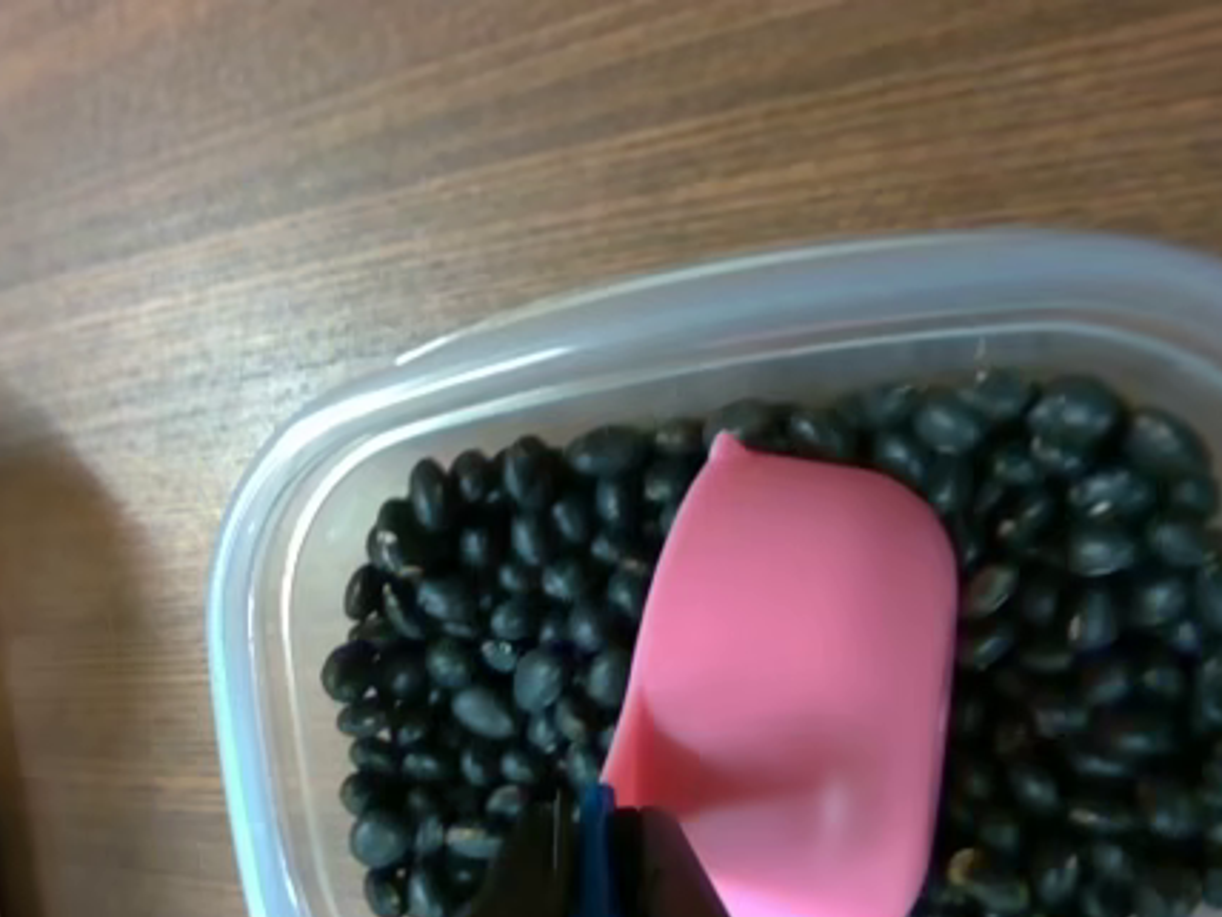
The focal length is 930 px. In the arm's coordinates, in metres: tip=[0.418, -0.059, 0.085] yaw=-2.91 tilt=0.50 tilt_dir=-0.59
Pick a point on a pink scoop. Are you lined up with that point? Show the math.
Pink scoop: at (789, 695)
Going straight down, the gripper lands at: (667, 771)
Error right in the picture: about 0.014 m
Error up in the picture: about 0.009 m
Picture right, in the arm's axes = (cos(yaw), sin(yaw)) = (cos(-2.91), sin(-2.91)) = (-0.973, -0.230)
Picture up, in the arm's axes = (-sin(yaw), cos(yaw)) = (0.230, -0.973)
Move = error right * picture right + error up * picture up = 0.014 * (-0.973, -0.230) + 0.009 * (0.230, -0.973) = (-0.012, -0.012) m
Target = tip + move = (0.418, -0.059) + (-0.012, -0.012) = (0.406, -0.071) m
Length of the move = sqrt((-0.012)^2 + (-0.012)^2) = 0.017 m
Lined up (within 0.02 m)? 0.017 < 0.02, so yes
